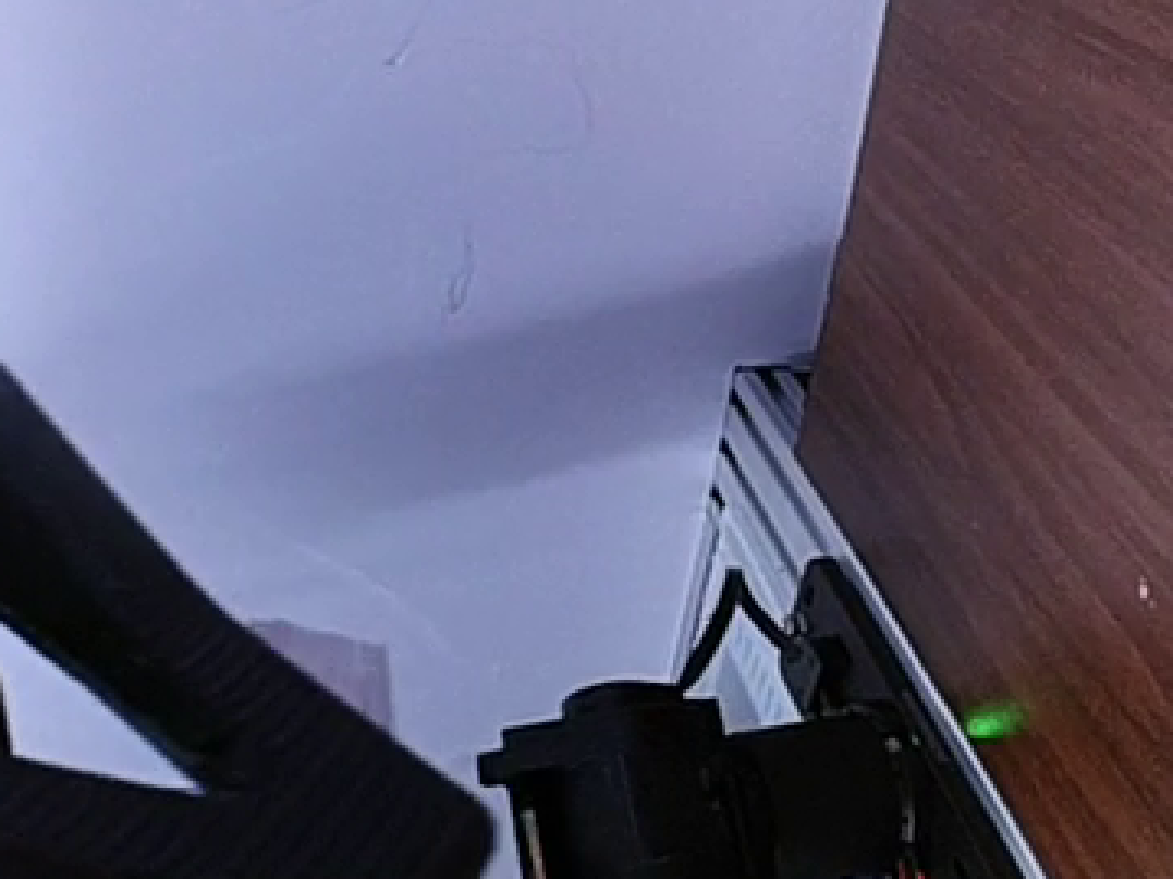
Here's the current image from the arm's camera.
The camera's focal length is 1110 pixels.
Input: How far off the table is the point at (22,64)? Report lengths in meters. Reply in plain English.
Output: Its height is 0.318 m.
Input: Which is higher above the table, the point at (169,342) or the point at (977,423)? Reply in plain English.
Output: The point at (169,342) is higher.
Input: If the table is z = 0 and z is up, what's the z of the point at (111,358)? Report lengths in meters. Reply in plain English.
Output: Its height is 0.296 m.
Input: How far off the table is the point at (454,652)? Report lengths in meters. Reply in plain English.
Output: Its height is 0.134 m.
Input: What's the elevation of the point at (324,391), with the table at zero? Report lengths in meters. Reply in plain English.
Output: It's 0.199 m up.
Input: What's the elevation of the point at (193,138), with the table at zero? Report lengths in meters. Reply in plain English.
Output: Its height is 0.250 m.
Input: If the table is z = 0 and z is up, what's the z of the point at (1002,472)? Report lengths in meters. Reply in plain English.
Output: Its height is 0.000 m.
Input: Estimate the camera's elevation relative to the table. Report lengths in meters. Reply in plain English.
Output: It's 0.208 m up.
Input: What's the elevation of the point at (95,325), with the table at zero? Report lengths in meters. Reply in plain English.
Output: Its height is 0.301 m.
